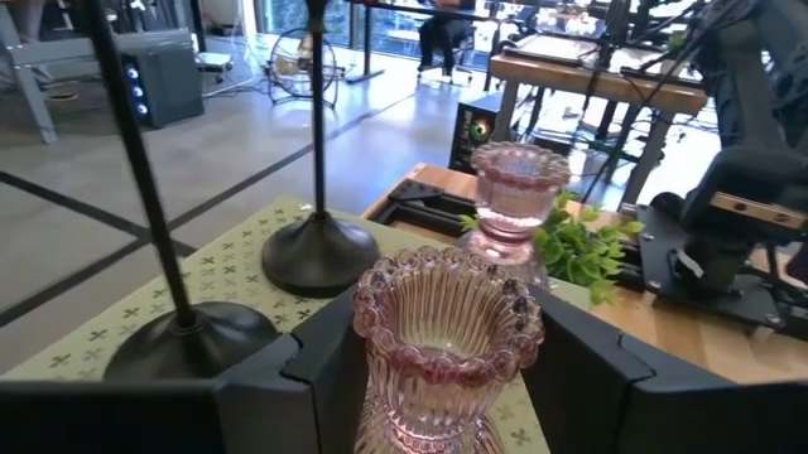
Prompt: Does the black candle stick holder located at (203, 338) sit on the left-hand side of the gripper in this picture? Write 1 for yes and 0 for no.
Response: 1

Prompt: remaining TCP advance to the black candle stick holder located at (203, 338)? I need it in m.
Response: Something like 0.041 meters.

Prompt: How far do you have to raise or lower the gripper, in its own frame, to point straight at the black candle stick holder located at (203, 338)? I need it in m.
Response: In the tool frame, the vertical correction needed to align with the black candle stick holder located at (203, 338) is 0.040 meters down.

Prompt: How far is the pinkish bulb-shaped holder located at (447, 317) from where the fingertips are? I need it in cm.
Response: The pinkish bulb-shaped holder located at (447, 317) is 0.5 centimeters away.

